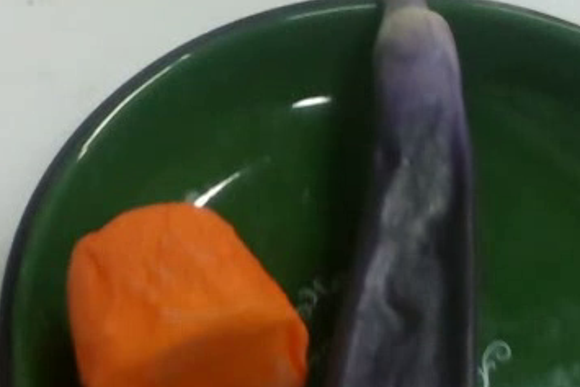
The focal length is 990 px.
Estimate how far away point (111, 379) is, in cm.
22.8
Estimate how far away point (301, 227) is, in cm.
30.6
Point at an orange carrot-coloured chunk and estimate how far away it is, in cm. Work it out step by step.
Pixel: (188, 335)
Edges: (75, 353), (292, 307)
Span in pixels = sqrt((292 - 75)^2 + (353 - 307)^2) = 222 px
Physical span ≈ 5.3 cm
Distance = focal length * physical span / span in pixels = 990 * 5.3 / 222 = 23.6 cm
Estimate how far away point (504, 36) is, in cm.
30.9
